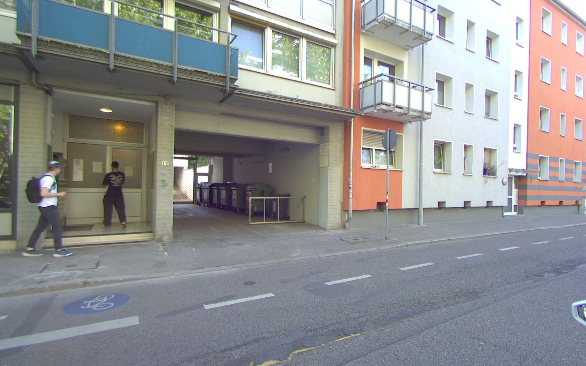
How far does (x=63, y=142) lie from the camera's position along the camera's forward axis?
332 inches

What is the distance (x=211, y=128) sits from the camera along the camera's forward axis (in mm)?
8593

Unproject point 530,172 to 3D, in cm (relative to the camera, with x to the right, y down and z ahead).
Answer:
(1341, -69, 1712)

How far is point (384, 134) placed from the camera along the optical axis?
898 centimetres

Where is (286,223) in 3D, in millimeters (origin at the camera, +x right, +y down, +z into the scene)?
(-324, 1293, 10589)

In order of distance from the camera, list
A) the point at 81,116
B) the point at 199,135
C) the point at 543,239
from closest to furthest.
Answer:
the point at 81,116 < the point at 543,239 < the point at 199,135

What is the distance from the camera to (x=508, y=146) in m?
16.0

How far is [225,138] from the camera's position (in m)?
13.6

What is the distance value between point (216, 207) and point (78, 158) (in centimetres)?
835

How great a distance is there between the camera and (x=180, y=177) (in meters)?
31.3

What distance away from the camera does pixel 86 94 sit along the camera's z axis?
688cm

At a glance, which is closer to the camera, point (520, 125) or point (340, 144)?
point (340, 144)

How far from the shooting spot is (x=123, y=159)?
921 centimetres

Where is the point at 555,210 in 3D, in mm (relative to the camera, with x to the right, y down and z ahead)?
(16658, 1585, 19263)

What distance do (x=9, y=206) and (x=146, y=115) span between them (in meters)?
4.08

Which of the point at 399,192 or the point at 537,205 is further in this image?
the point at 537,205

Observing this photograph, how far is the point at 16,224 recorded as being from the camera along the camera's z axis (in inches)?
240

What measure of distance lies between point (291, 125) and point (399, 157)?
457 cm

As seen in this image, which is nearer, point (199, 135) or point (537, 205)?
point (199, 135)

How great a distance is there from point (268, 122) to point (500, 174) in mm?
12938

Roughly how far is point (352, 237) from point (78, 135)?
331 inches

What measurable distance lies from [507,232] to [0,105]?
14.8 meters

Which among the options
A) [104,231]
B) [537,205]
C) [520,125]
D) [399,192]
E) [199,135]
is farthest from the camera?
[537,205]
